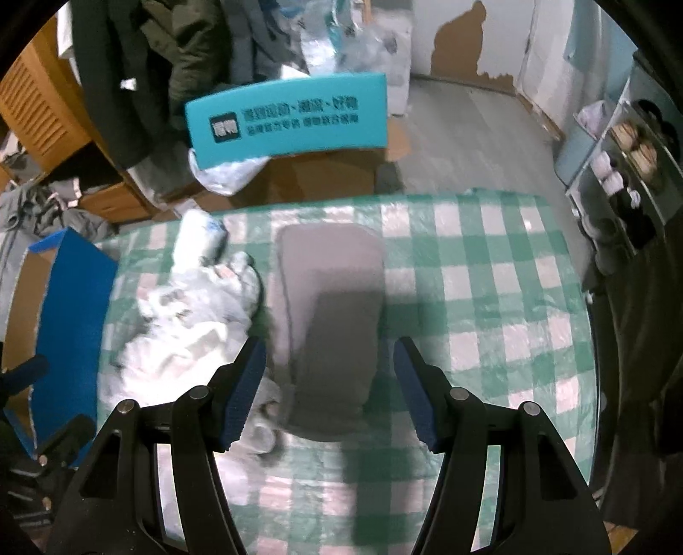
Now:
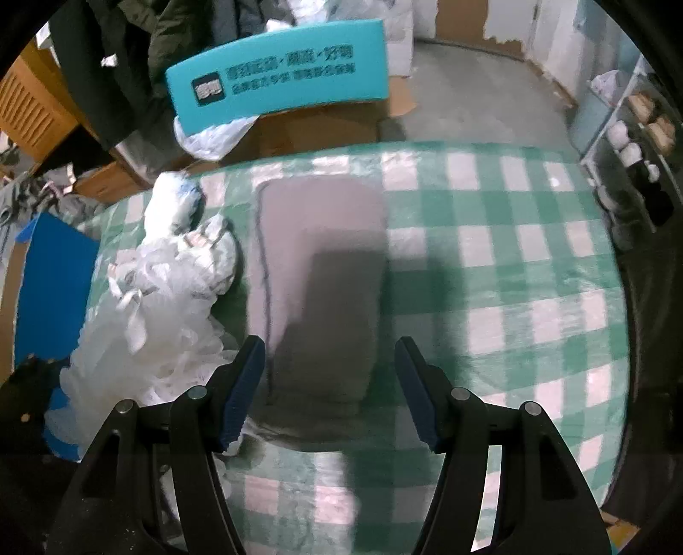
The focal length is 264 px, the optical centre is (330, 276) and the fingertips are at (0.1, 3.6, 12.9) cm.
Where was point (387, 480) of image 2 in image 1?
[385, 476]
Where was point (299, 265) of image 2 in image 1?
[313, 296]
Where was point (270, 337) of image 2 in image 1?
[292, 354]
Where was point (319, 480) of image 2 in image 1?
[327, 477]
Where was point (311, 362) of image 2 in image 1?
[326, 374]
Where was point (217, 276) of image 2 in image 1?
[245, 303]
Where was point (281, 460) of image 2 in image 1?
[294, 459]
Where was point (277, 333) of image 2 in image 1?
[295, 349]
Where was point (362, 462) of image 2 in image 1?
[364, 460]
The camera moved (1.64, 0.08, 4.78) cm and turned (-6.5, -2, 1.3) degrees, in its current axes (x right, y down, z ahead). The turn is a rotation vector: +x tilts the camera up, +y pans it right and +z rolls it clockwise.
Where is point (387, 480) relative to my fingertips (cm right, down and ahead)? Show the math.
Match in image 1: (385, 476)
Lens distortion: large, but it has little effect on this depth
With the camera's turn undone = (385, 476) rotated by (6.5, 2, -1.3) degrees = (394, 432)
Shift in y = 432 - 480 = -48 px
Pixels from centre = 432 - 276 = 156 px
Depth = (focal length · move down - pixels from centre · move ahead) / shift = (264 · 0.08 - 156 · 4.78) / (-48) = (21.12 - 745.68) / (-48) = -724.56 / (-48) = 15.1 cm
Right of the camera ≈ 4.3 cm
Down from the camera ≈ 15.4 cm
Offset = (right, down, depth) - fingertips = (4.3, 15.4, 15.1) - (0.1, 3.6, 12.9) = (4.2, 11.8, 2.2) cm
Would the fingertips close on that exact spot? no
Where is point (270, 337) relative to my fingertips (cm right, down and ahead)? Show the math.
Match in image 1: (292, 354)
Lens distortion: small
With the camera's turn undone = (292, 354) rotated by (6.5, 2, -1.3) degrees = (304, 323)
Shift in x = 304 - 270 = 34 px
Pixels from centre = 304 - 330 = -26 px
Depth = (focal length · move right - pixels from centre · move ahead) / shift = (264 · 1.64 - (-26) · 4.78) / 34 = (432.96 - (-124.28)) / 34 = 557.24 / 34 = 16.4 cm
Right of the camera ≈ -3.9 cm
Down from the camera ≈ 4.0 cm
Offset = (right, down, depth) - fingertips = (-3.9, 4.0, 16.4) - (0.1, 3.6, 12.9) = (-4.0, 0.4, 3.5) cm
Would the fingertips close on that exact spot? no
